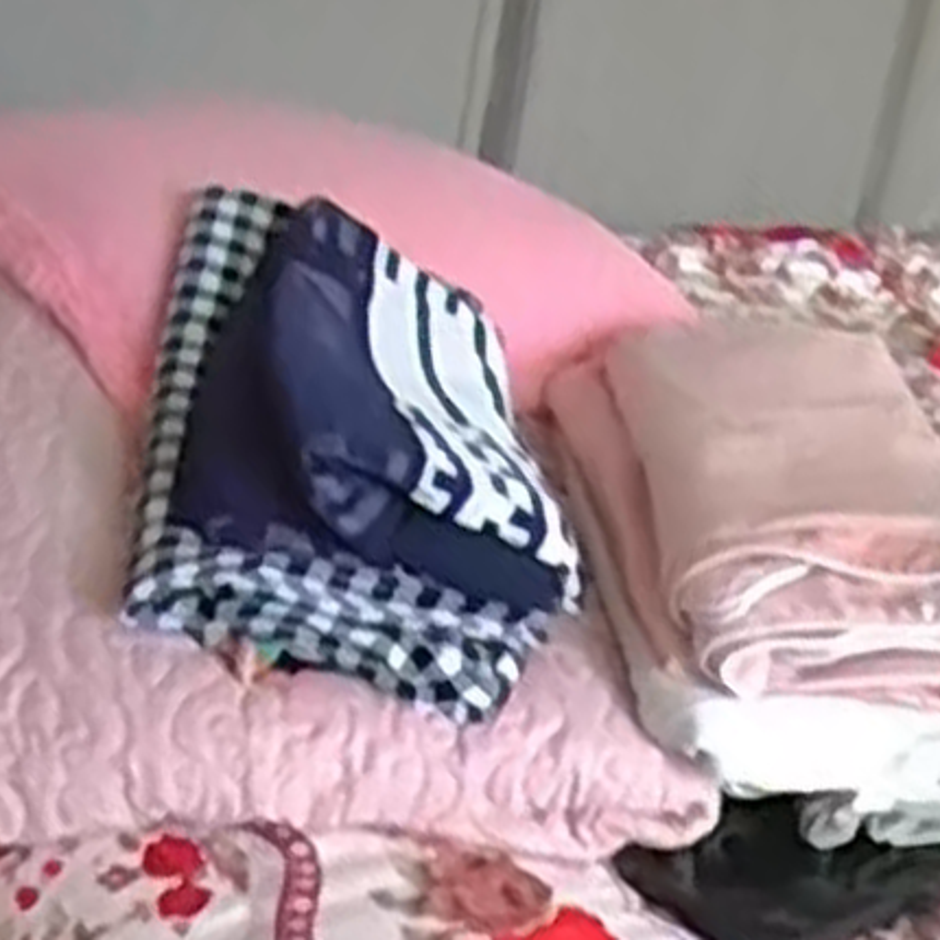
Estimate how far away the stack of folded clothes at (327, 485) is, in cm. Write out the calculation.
Endpoints: (344, 210), (348, 677)
Physical size ≈ 19.4 cm
Size in the image = √((348 - 344)² + (677 - 210)²) = 467 px
Focal length ≈ 1680 px
Depth = focal length × physical size / size in the image = 1680 × 19.4 / 467 = 69.8 cm
